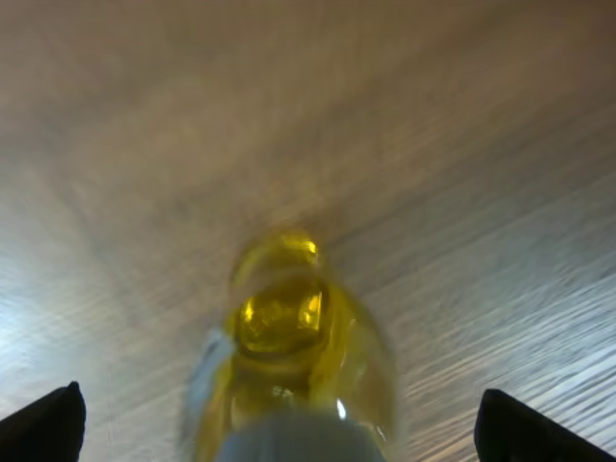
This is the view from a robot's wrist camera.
What's the sideways correction so the jaws line up with the bottle located at x=289, y=418? [mm] Roughly is fine. -> 4 millimetres to the right
Along the gripper's pointing direction, would the bottle located at x=289, y=418 lie beyond a 170 millimetres advance? True or false? -> false
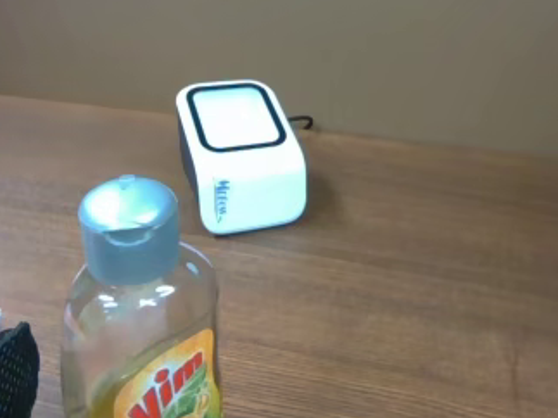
What's the sideways correction so the jaws line up with the bottle located at x=137, y=354? [mm] Roughly is fine. -> 57 millimetres to the left
Along the gripper's pointing direction, would the bottle located at x=137, y=354 lie beyond a 40 millimetres advance? True or false? -> true
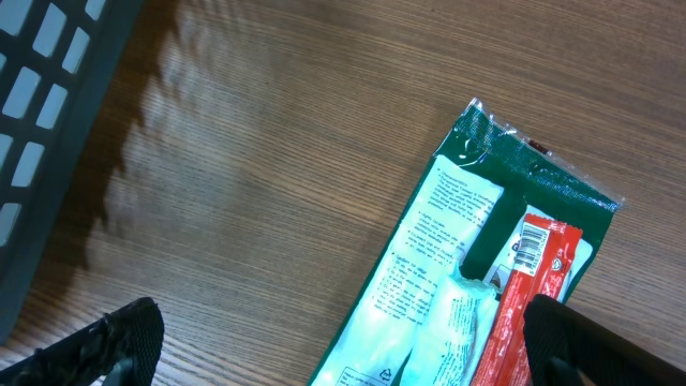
What's the sideways correction so the jaws line up with the green pack located at x=494, y=177? [mm] Roughly is fine. -> 109 millimetres to the right
Along the gripper's pointing direction, would the red packet located at x=551, y=237 lie beyond a 300 millimetres advance? True or false? -> false
